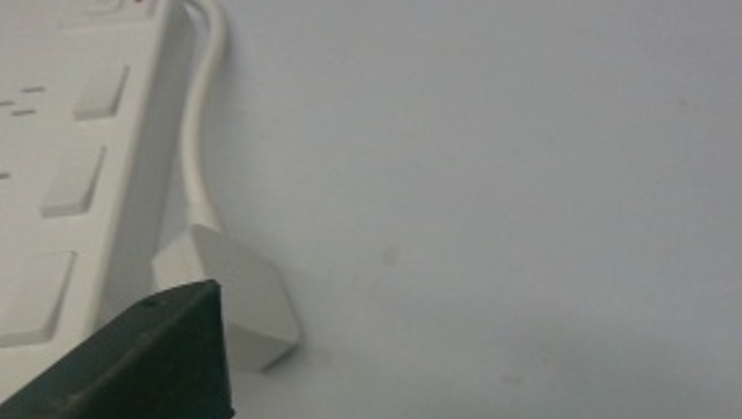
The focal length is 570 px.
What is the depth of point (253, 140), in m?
0.227
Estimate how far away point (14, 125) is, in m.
0.200
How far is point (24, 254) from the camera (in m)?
0.167
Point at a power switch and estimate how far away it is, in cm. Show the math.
Location: (27, 325)
Edges: (19, 343), (60, 254)
Span in pixels = √((60 − 19)² + (343 − 254)²) = 98 px
Real span ≈ 2.8 cm
Depth = focal length × real span ÷ span in pixels = 570 × 2.8 ÷ 98 = 16.3 cm
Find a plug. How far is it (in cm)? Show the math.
Location: (201, 256)
Edges: (176, 237), (287, 352)
Span in pixels = √((287 − 176)² + (352 − 237)²) = 160 px
Real span ≈ 4.4 cm
Depth = focal length × real span ÷ span in pixels = 570 × 4.4 ÷ 160 = 15.7 cm
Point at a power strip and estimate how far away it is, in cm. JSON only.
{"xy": [27, 162], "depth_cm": 18.9}
